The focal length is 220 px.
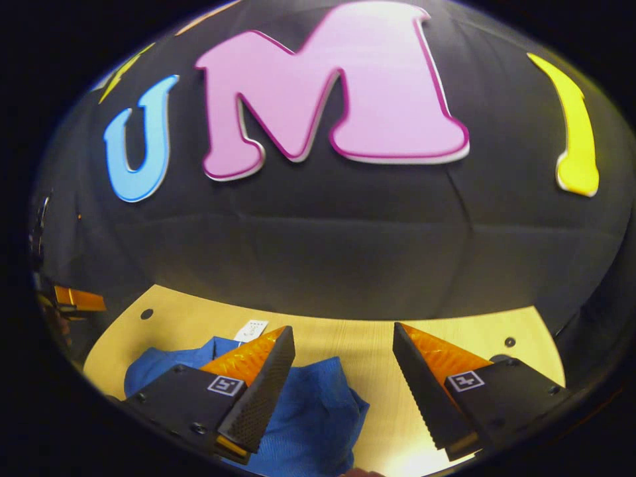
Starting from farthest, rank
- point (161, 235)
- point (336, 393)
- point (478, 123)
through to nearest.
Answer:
point (161, 235), point (336, 393), point (478, 123)

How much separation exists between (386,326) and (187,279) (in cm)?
48.4

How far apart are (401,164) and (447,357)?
0.208 m

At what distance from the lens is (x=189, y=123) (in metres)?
0.237

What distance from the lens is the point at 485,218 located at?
20.3 cm

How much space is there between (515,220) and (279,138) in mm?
326

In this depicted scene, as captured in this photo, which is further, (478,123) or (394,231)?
(394,231)

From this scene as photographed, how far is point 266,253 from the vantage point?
33.2 cm

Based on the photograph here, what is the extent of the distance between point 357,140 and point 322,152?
43 millimetres

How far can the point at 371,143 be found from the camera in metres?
0.199

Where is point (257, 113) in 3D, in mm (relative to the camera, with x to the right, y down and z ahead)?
(-79, -174, 210)

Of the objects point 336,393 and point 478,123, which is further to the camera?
point 336,393

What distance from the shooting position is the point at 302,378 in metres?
0.254

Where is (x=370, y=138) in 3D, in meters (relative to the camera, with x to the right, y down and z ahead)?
(0.053, -0.122, 0.197)

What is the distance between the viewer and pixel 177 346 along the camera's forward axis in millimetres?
322

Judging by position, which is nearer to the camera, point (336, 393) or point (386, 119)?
point (386, 119)

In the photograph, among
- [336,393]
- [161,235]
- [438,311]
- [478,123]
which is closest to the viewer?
[478,123]

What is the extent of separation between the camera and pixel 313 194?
255mm

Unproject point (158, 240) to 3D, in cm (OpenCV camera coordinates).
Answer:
(-39.7, 0.0, 40.9)

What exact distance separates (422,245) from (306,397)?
293 mm

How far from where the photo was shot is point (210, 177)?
0.282 metres

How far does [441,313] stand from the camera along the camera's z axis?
309 mm

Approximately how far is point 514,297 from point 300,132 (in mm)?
464
